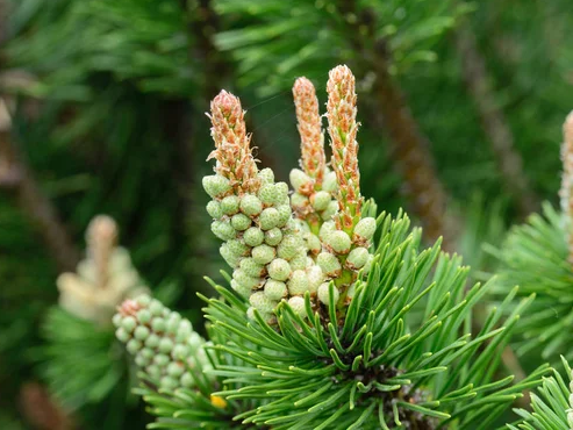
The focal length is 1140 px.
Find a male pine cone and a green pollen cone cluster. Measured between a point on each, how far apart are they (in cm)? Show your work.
Male pine cone: at (162, 343), depth ≈ 29.3 cm
Green pollen cone cluster: at (262, 244), depth ≈ 26.0 cm
Gap across the image ≈ 3.9 cm
Depth gap = 29.3 - 26.0 = 3.3 cm
Total distance = √(gap across the image² + depth gap²) = √(3.9² + 3.3²) = 5.1 cm
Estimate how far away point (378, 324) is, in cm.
26.9
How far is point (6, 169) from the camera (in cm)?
47.2
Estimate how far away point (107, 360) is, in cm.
39.0
